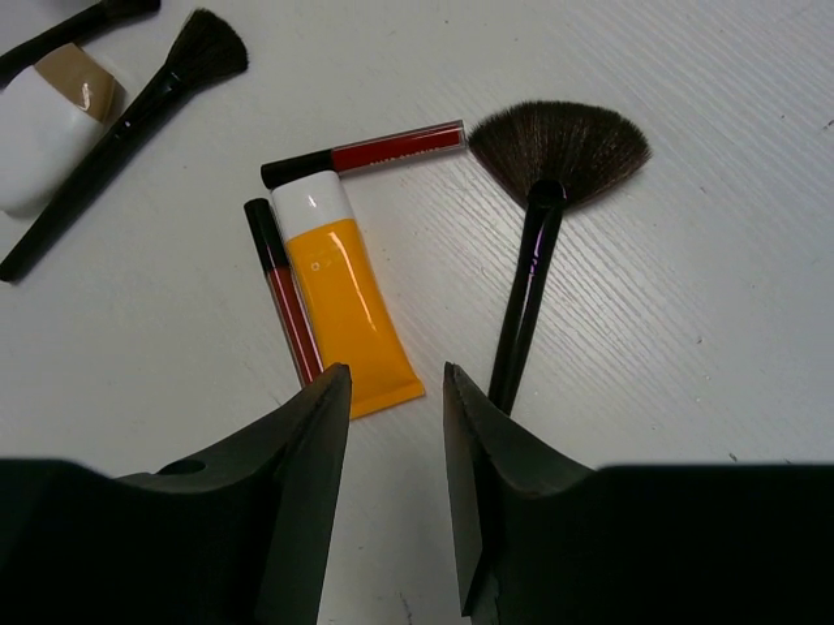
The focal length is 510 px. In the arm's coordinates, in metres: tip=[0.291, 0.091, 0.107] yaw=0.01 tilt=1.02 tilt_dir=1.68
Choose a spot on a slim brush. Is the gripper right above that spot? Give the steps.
Slim brush: at (554, 155)
Going straight down, the gripper lands at: (437, 379)
Error right in the image ≈ 0.055 m
Error up in the image ≈ 0.100 m
Image right, in the arm's axes = (cos(yaw), sin(yaw)) = (cos(0.01), sin(0.01)) = (1.000, 0.010)
Image up, in the arm's axes = (-sin(yaw), cos(yaw)) = (-0.010, 1.000)
Move = error right · image right + error up · image up = 0.055 · (1.000, 0.010) + 0.100 · (-0.010, 1.000) = (0.054, 0.101) m
New position = tip + move = (0.291, 0.091) + (0.054, 0.101) = (0.345, 0.192) m
Length of the move = √(0.054² + 0.101²) = 0.115 m
Lined up (within 0.02 m)? 0.115 ≥ 0.02, so no
